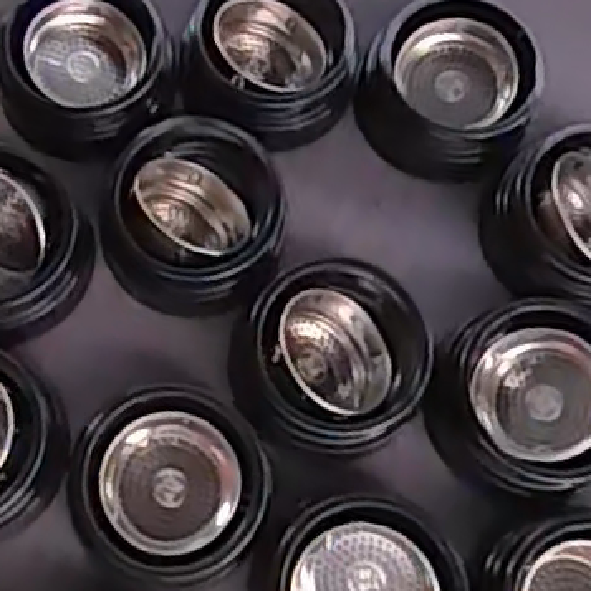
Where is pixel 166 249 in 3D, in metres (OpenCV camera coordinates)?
(-0.043, -0.016, 0.345)

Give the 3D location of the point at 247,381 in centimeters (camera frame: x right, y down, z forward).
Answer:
(-1.7, 3.0, 36.9)

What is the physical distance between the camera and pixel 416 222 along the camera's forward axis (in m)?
0.39

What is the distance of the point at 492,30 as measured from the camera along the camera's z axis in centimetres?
38.3

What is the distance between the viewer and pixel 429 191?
0.40 metres

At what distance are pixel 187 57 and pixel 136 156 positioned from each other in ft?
0.21

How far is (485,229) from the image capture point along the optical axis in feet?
1.28

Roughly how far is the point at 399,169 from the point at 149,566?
16.9 centimetres

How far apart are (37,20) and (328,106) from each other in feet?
0.37

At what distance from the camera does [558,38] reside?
16.44 inches

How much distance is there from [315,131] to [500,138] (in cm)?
6.7

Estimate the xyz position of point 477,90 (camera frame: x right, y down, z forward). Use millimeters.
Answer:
(68, -77, 395)

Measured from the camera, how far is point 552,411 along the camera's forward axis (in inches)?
14.39

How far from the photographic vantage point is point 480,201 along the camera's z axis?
0.39m

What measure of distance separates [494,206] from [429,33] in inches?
2.69

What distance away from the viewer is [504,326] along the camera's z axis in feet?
1.19

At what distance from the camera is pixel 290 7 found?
15.34 inches

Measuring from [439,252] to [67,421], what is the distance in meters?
0.15
